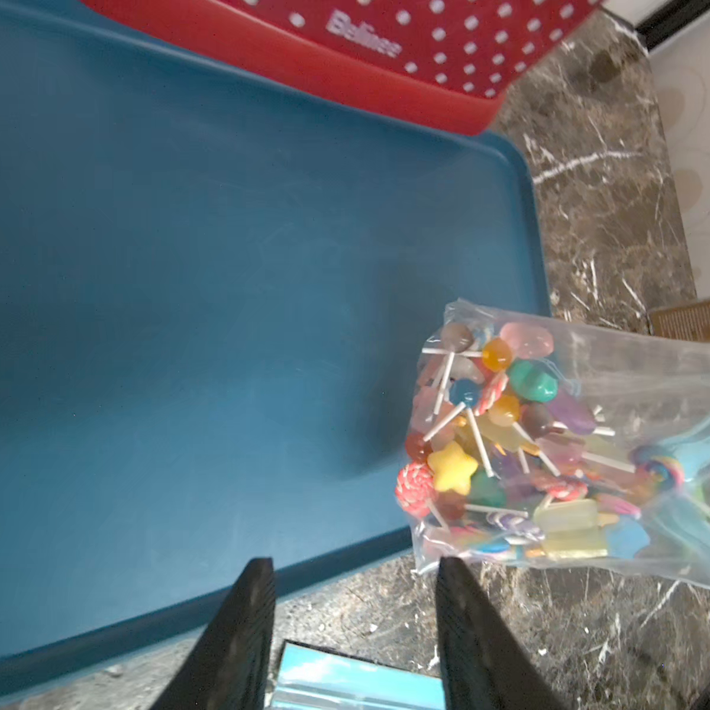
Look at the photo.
Distance from the fingertips to the red polka-dot toaster: 25.2 cm.
The in-plane displacement between the gripper axis and the blue tray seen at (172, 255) amounts to 8.7 cm to the left and 4.2 cm up.
Distance from the claw tips to the ziploc bag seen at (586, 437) is estimated at 11.0 cm.
